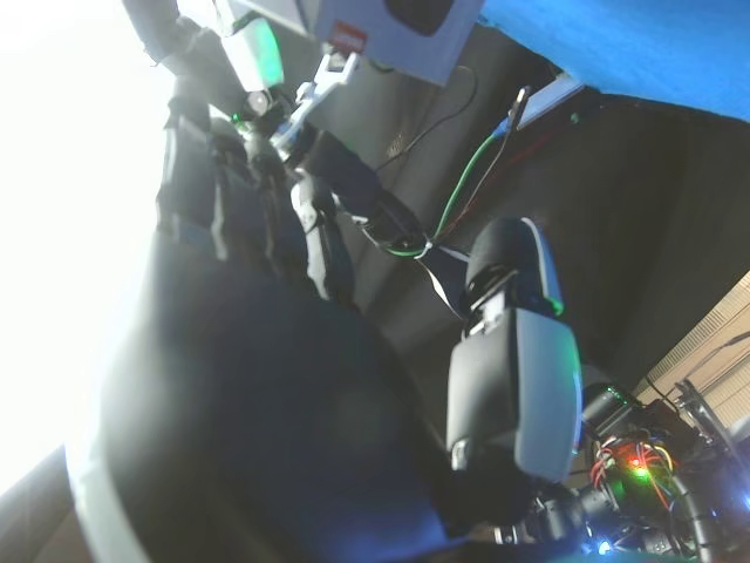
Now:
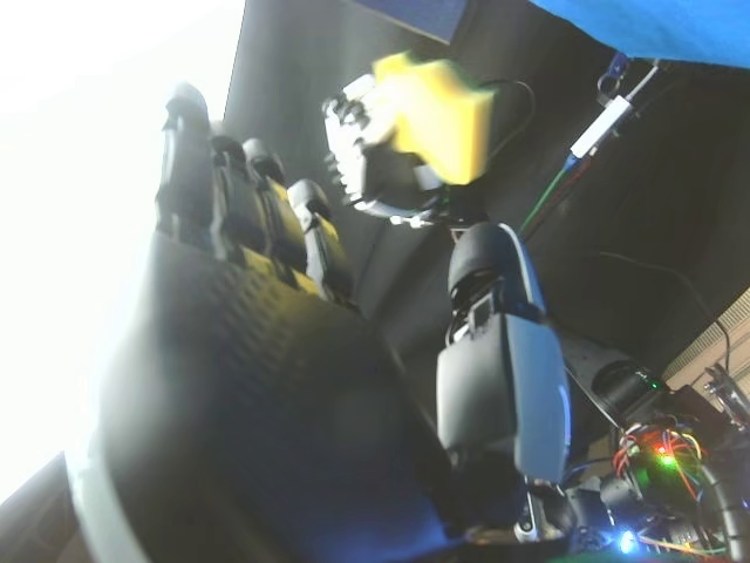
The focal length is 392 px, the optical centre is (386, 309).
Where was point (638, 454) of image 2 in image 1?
[613, 466]
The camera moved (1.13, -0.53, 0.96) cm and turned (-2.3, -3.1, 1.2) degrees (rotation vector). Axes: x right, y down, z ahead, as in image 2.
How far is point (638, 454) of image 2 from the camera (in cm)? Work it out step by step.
In image 1: (613, 466)
Lens distortion: small
Without the rotation = (613, 466) rotated by (2.3, 3.1, -1.2) degrees = (642, 448)
Parallax in y = 448 - 454 = -6 px, too small to triangulate
Estimated depth: about 53.4 cm
